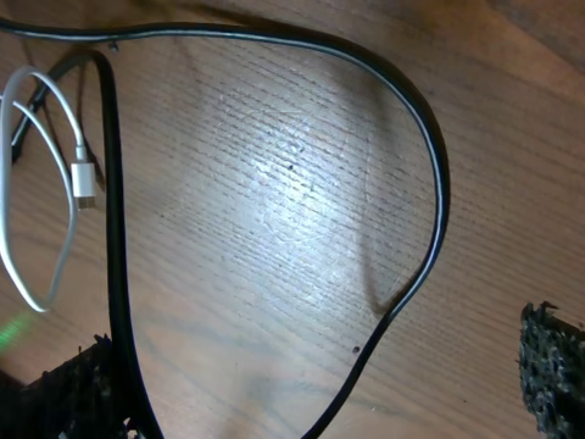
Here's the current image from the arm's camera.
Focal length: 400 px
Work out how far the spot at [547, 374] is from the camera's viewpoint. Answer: 8.3 centimetres
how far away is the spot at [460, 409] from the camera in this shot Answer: 21.0 centimetres
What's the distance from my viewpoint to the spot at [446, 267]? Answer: 17.1 centimetres
